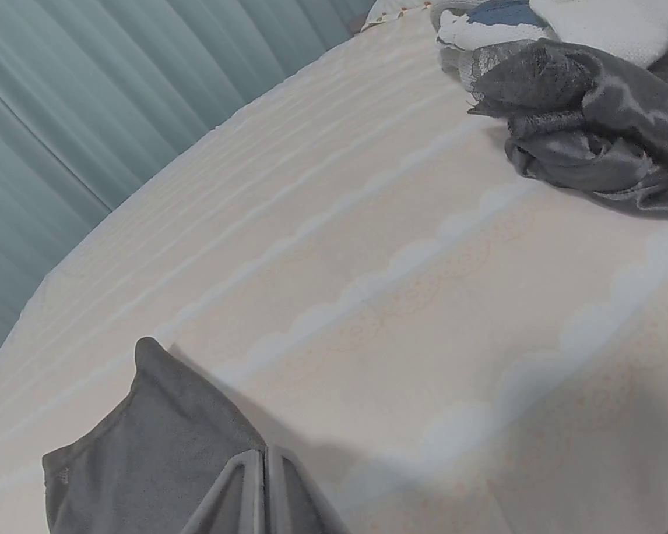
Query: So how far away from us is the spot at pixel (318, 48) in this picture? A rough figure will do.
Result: It's about 45in away.
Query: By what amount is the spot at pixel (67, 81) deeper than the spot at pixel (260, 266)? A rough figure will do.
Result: The spot at pixel (67, 81) is 24in farther back.
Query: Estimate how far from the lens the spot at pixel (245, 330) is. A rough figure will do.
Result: I'd say 6in.
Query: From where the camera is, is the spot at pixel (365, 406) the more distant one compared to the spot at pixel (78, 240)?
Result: no
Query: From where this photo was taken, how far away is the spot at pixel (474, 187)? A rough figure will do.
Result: 7in.
